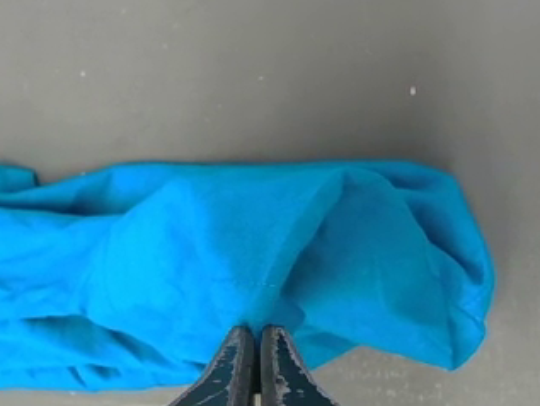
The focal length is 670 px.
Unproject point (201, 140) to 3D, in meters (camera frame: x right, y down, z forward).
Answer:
(-0.031, -0.028, 0.308)

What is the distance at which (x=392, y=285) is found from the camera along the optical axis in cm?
19.7

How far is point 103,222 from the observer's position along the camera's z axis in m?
0.289

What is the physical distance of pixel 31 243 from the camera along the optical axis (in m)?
0.304

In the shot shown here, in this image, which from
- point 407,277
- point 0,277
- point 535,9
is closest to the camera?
point 407,277

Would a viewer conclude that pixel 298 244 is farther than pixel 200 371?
No

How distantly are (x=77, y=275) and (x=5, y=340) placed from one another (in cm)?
5.5

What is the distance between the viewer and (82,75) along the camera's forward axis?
1.086ft

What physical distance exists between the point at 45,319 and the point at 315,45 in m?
0.172

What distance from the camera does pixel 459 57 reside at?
10.35 inches

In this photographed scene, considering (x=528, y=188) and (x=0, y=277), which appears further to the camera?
(x=0, y=277)

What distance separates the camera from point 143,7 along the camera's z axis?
1.036 feet

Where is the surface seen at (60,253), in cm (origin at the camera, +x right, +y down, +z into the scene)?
(-9.4, 2.3, 29.8)

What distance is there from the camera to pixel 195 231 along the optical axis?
0.608ft

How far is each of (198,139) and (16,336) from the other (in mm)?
125

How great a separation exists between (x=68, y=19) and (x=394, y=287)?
0.222 m

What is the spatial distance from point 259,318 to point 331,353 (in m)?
0.125

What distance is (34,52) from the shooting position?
0.341 meters

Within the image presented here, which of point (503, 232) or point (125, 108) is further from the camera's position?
point (125, 108)

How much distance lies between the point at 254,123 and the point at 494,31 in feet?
0.345

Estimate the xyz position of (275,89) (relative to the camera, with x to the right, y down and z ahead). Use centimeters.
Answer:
(0.2, -4.9, 29.3)

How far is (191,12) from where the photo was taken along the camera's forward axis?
30.6 centimetres

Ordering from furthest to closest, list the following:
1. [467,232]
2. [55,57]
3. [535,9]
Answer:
[55,57]
[535,9]
[467,232]
